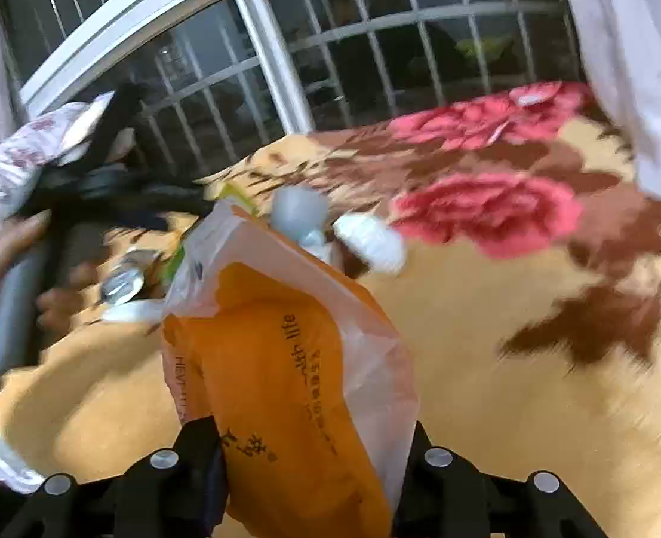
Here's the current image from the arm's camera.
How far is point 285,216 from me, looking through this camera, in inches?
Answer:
It's roughly 14.8 inches from the lens.
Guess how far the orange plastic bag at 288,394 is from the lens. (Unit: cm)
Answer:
The camera is 7.8 centimetres from the orange plastic bag at 288,394.
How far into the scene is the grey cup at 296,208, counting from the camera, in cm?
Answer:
I'd say 37.2 centimetres.
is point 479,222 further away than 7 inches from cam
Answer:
yes
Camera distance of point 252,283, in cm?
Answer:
I'd estimate 8.9 centimetres.
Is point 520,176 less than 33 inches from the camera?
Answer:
yes
